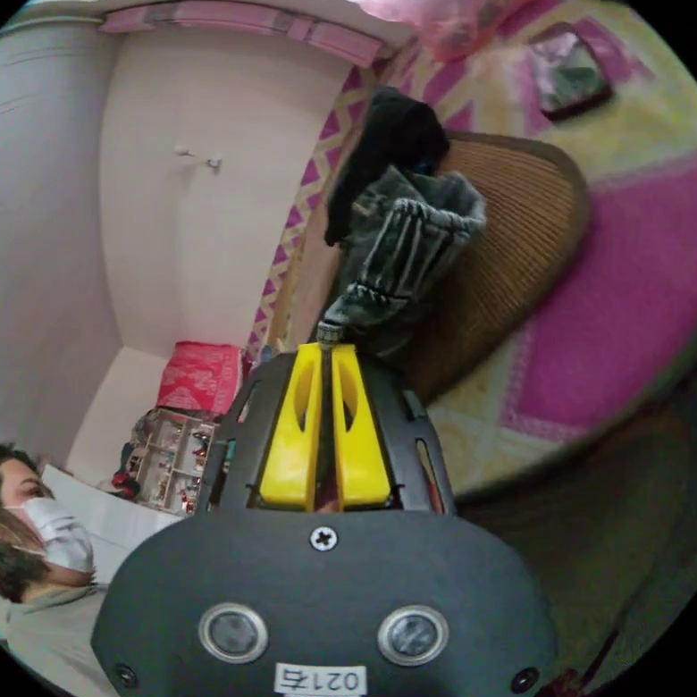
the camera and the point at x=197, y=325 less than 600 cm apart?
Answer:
Yes
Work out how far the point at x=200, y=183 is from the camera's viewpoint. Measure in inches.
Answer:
Roughly 61.0 in
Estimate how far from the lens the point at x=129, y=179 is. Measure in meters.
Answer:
Roughly 1.333 m
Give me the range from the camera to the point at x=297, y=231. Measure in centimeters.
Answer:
Roughly 195.5 cm
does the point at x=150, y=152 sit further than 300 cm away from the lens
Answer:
No
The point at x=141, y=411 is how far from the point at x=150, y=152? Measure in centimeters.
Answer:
Roughly 274.6 cm
